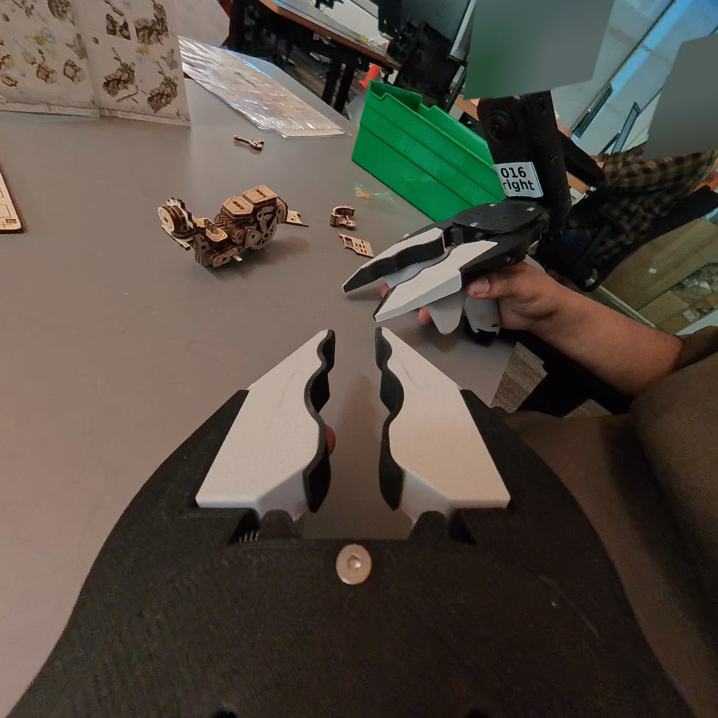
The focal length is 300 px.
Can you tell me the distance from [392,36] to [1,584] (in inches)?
156.88

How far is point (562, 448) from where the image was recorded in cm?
23.3

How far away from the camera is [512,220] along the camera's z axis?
229 mm

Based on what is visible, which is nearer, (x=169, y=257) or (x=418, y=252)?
(x=169, y=257)

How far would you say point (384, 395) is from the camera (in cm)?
11.2

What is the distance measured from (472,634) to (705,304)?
4.75m

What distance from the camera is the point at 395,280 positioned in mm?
275

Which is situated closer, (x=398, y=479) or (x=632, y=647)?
(x=632, y=647)

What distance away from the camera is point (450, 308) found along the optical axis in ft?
0.78

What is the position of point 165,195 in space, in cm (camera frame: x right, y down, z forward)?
(-16.6, -14.0, 25.8)

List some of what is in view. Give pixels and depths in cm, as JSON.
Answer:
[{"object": "grey desk", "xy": [97, 349], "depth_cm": 16.0}, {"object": "wooden motorcycle model", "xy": [223, 227], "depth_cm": 21.8}]

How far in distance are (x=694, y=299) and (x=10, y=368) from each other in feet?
15.76

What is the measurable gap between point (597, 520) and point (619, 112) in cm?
673.0

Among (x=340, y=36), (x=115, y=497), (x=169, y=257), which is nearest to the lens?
(x=115, y=497)

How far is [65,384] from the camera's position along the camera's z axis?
0.14 meters

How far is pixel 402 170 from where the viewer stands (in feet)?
1.55

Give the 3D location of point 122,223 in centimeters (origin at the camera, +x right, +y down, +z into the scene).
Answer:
(-17.3, -9.9, 22.0)

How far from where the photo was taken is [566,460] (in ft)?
0.72
